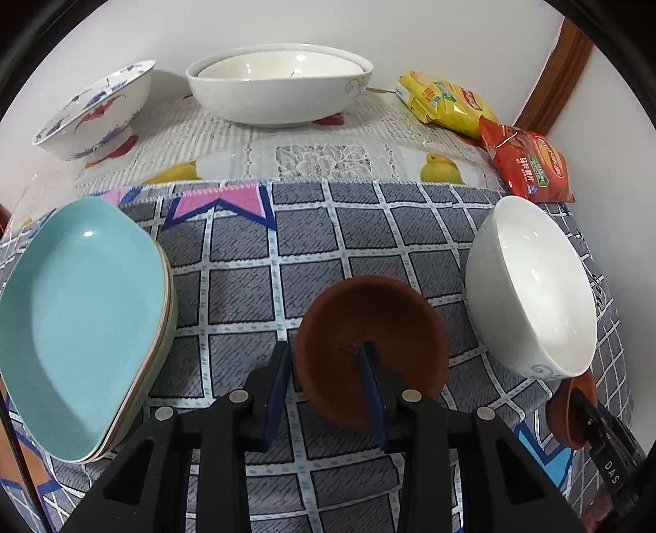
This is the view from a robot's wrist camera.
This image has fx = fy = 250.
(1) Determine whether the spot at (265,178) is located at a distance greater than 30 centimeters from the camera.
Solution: No.
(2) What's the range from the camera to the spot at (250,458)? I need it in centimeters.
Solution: It's roughly 9.0 centimeters from the lens.
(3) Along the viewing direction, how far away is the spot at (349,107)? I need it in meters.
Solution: Its depth is about 0.257 meters.
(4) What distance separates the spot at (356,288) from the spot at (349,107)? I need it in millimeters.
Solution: That's roughly 264 millimeters.
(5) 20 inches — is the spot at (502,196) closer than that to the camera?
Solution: Yes.
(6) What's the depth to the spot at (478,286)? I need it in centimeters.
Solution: Close to 12.0 centimeters.
